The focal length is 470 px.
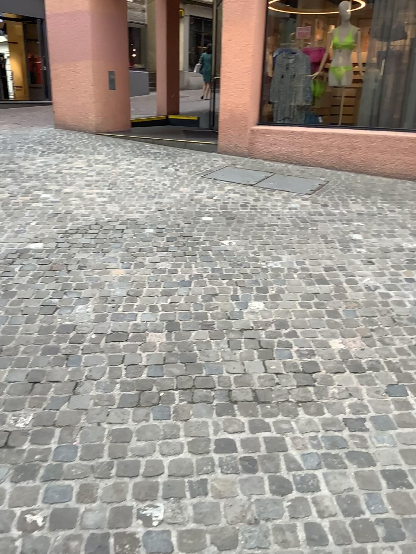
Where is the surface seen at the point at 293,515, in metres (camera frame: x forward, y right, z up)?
(1.65, 0.30, -0.83)

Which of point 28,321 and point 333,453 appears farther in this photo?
point 28,321

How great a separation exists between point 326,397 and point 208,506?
0.80 meters

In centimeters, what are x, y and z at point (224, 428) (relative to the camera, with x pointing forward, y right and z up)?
(202, 7, -65)

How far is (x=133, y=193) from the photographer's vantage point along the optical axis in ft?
16.4

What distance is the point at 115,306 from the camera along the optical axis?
2.93 meters

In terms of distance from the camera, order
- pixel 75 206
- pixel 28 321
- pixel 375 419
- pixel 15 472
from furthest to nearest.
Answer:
pixel 75 206, pixel 28 321, pixel 375 419, pixel 15 472

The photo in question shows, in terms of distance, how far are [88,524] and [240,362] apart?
3.58ft

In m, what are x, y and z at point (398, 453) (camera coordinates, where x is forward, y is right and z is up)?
(1.90, 0.76, -0.71)

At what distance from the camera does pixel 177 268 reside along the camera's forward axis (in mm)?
3395

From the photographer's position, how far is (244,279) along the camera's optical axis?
3.25 meters

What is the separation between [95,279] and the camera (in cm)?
324

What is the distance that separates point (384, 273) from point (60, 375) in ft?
7.51

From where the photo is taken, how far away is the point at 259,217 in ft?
14.3

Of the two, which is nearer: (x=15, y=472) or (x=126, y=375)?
(x=15, y=472)

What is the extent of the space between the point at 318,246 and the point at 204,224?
1.02 metres

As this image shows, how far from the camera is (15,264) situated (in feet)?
11.4

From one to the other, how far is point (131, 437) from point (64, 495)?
35 cm

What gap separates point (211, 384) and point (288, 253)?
5.39 feet

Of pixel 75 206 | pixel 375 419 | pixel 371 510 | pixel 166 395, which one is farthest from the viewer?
pixel 75 206

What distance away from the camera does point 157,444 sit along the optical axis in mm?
1939

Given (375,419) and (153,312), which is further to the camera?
(153,312)

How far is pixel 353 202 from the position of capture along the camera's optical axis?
491 cm
